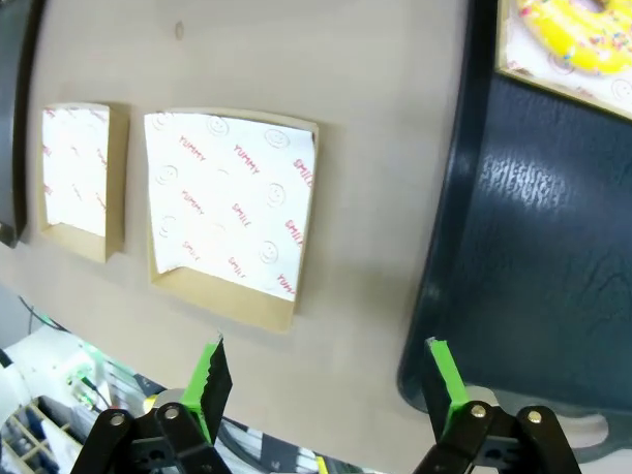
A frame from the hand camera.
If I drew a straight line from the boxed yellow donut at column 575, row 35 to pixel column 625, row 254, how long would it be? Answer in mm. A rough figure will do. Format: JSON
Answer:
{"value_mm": 141}
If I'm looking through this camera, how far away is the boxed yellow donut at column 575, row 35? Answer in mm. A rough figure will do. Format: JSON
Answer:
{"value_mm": 141}
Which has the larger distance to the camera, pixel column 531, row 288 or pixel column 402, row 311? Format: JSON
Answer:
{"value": "pixel column 402, row 311"}
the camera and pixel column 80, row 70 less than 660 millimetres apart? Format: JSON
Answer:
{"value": true}
